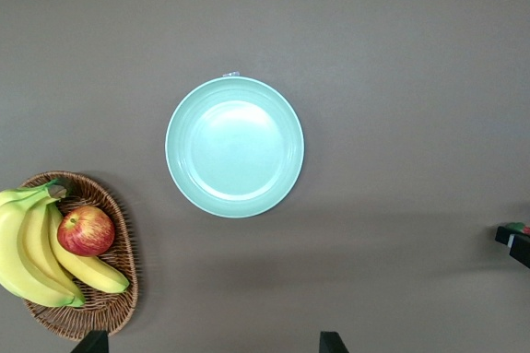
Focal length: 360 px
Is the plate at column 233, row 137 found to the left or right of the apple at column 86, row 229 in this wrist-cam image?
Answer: right
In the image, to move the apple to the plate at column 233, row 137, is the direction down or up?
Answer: up
